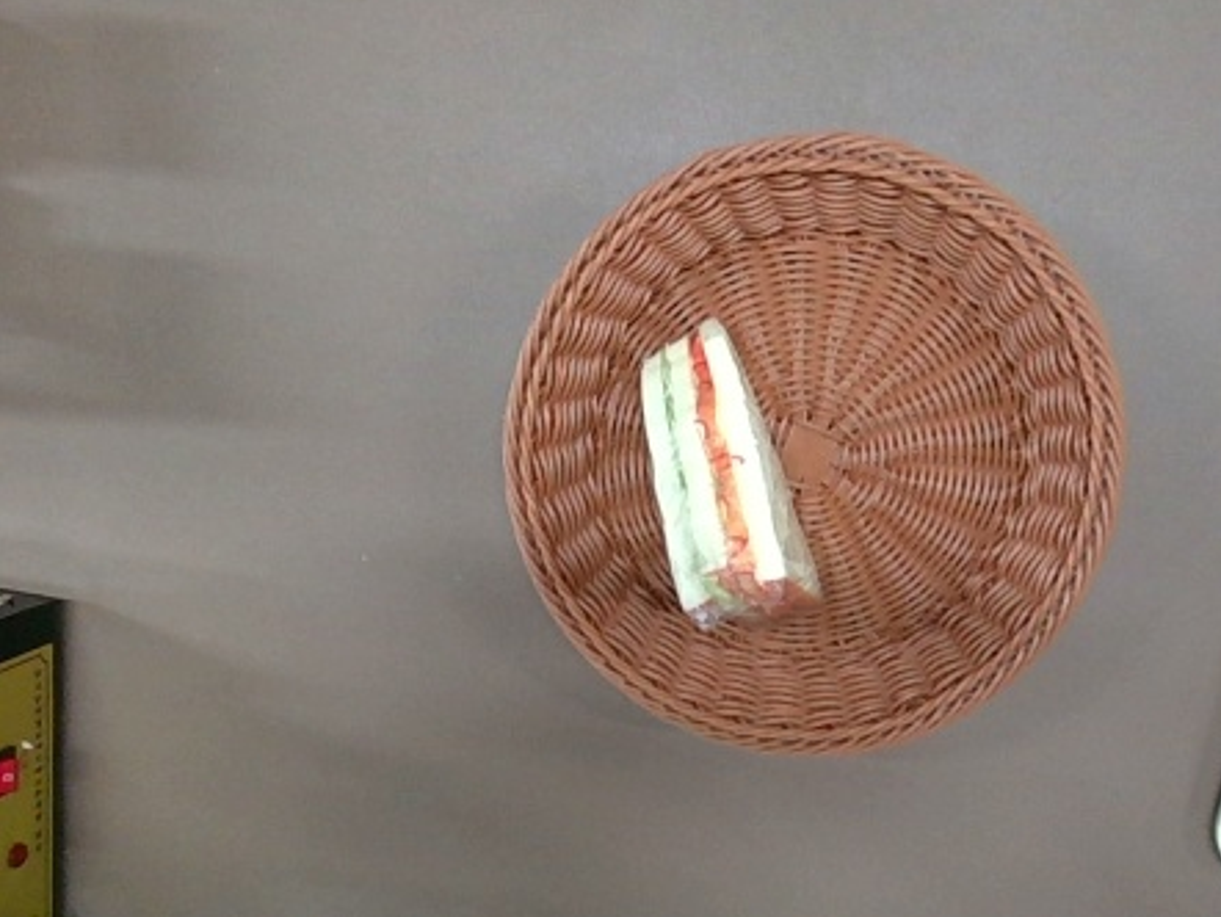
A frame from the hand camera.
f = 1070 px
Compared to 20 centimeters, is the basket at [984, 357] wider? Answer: yes
